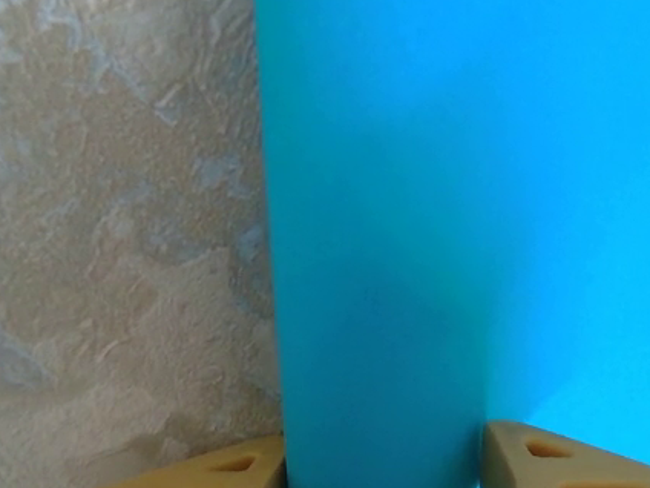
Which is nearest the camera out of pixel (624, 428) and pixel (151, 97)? Pixel (151, 97), by the look of it.
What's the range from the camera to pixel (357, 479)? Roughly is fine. The depth is 8 centimetres.
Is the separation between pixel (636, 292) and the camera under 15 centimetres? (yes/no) yes
